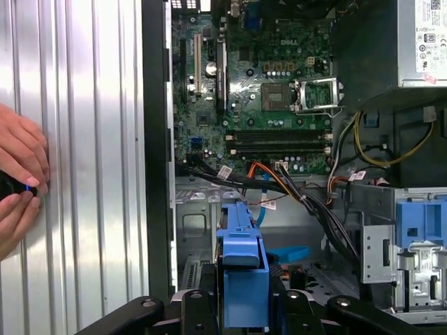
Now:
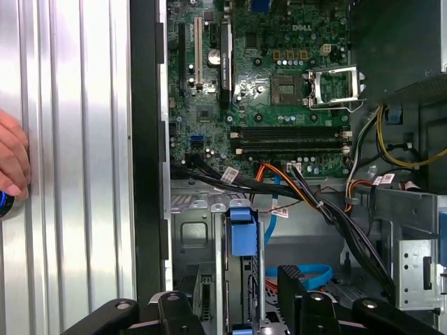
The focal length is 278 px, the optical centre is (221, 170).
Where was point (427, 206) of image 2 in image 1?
[387, 197]
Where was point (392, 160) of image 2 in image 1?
[367, 159]
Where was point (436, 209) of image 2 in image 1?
[394, 200]
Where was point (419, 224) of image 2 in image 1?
[382, 213]
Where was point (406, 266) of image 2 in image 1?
[368, 247]
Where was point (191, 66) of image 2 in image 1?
[191, 77]
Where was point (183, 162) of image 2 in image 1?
[184, 161]
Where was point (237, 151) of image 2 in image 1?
[232, 151]
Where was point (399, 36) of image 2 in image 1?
[369, 54]
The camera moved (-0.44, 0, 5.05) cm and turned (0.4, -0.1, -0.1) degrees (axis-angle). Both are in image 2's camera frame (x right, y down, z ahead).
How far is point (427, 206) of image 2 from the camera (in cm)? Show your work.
In image 1: (387, 197)
Lens distortion: small
Corrected for the turn = (387, 197) rotated by (-0.4, 0.1, 0.1) degrees = (388, 199)
Parallax in x = 388 - 427 = -39 px
Pixels from centre = 388 - 221 = 167 px
Depth = (focal length * move right - pixels from centre * move ahead) / parallax = (278 * (-0.44) - 167 * 5.05) / (-39) = (-122.32 - 843.35) / (-39) = -965.67 / (-39) = 24.8 cm
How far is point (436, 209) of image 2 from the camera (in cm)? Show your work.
In image 1: (394, 200)
Lens distortion: small
Corrected for the turn = (394, 200) rotated by (-0.4, 0.1, 0.1) degrees = (395, 202)
Parallax in x = 395 - 436 = -41 px
Pixels from centre = 395 - 221 = 174 px
Depth = (focal length * move right - pixels from centre * move ahead) / parallax = (278 * (-0.44) - 174 * 5.05) / (-41) = (-122.32 - 878.7) / (-41) = -1001.02 / (-41) = 24.4 cm
